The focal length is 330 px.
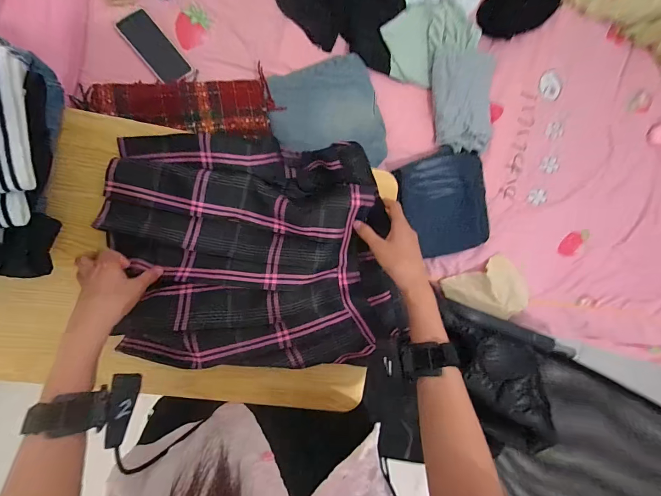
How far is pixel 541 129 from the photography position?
891mm

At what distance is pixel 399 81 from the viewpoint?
795 millimetres

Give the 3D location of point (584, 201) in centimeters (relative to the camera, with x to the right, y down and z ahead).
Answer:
(70.0, -12.7, 90.0)

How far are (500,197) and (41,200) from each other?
3.151 ft

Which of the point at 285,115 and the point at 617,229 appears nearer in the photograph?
the point at 285,115

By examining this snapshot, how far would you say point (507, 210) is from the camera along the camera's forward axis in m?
0.895

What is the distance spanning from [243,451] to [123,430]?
0.141 meters

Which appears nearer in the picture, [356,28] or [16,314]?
[16,314]

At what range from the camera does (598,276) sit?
947mm

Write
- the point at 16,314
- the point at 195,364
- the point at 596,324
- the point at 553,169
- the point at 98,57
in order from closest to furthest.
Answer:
the point at 195,364 < the point at 16,314 < the point at 98,57 < the point at 553,169 < the point at 596,324

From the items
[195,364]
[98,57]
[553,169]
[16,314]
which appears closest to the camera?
[195,364]

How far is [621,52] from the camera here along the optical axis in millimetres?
909

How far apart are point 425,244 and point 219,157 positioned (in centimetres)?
55.9

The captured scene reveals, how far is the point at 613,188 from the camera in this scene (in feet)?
3.030

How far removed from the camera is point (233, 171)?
46.7 centimetres

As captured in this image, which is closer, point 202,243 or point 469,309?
point 202,243

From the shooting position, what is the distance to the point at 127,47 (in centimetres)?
72.0

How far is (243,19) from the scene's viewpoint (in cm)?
76.6

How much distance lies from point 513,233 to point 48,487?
40.61 inches

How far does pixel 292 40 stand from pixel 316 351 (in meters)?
0.714

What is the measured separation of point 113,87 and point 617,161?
1.259 meters

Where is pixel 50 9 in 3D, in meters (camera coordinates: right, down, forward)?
(-0.543, -0.462, 0.634)

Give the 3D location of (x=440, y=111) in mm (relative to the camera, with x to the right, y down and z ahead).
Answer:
(274, -338, 811)
